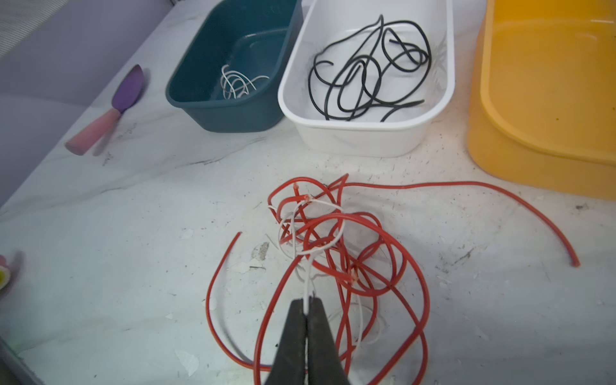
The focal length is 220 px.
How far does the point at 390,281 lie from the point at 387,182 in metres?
0.091

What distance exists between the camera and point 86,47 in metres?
0.478

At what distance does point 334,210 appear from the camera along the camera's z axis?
0.739ft

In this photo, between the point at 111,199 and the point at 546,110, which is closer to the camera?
the point at 546,110

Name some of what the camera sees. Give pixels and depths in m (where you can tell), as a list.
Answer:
- yellow bin [549,99]: 0.220 m
- white cable [307,290]

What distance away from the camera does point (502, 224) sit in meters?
0.186

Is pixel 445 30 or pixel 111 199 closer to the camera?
pixel 445 30

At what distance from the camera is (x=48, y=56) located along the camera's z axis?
0.432m

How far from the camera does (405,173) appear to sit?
0.742ft

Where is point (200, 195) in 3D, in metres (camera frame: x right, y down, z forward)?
(-0.135, 0.012, 0.281)

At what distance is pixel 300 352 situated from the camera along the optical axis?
6.5 cm

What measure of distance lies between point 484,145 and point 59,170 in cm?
62.3

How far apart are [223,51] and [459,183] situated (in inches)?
15.94

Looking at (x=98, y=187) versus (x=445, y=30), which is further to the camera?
(x=98, y=187)

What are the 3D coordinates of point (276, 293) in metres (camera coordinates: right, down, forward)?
(-0.024, 0.086, 0.186)

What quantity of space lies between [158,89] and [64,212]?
0.818 feet

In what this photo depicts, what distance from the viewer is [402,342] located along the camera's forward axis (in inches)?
6.59

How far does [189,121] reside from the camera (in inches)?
13.94
